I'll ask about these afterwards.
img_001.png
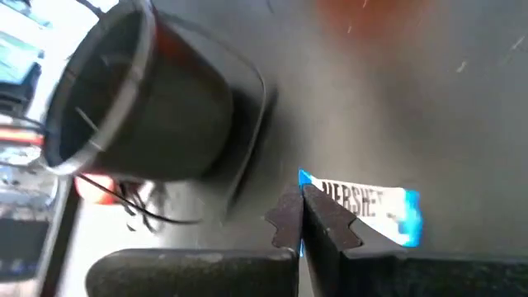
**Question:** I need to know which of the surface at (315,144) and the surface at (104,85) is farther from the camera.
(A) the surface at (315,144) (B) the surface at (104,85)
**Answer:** (B)

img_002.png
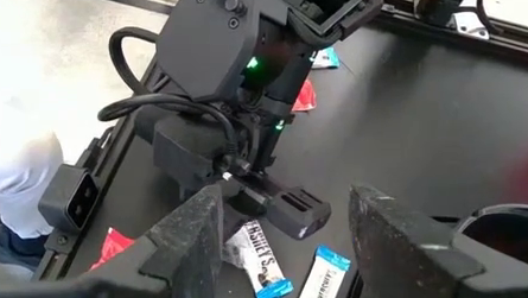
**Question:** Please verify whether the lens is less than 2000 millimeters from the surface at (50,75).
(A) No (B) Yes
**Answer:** (B)

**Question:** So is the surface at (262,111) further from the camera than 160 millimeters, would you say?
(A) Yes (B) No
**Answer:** (A)

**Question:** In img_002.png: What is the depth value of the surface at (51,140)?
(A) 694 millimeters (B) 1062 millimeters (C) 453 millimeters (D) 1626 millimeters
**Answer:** (A)

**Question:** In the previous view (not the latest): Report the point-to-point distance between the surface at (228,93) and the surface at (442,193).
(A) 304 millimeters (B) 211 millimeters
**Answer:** (B)

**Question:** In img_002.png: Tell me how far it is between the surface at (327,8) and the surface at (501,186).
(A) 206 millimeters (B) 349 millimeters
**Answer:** (B)

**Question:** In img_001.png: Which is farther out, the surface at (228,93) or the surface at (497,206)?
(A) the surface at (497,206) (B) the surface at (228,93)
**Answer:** (B)

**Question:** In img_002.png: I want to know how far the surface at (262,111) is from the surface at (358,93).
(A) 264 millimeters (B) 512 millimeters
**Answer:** (A)

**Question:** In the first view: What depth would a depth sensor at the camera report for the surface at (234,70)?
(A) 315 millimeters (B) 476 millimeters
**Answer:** (A)

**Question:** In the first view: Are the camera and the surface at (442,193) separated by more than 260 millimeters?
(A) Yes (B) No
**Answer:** (B)

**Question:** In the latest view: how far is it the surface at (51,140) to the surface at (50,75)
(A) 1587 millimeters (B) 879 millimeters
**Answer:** (B)

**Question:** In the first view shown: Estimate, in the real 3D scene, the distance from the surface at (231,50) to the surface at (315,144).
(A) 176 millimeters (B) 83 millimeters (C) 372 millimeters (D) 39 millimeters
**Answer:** (A)

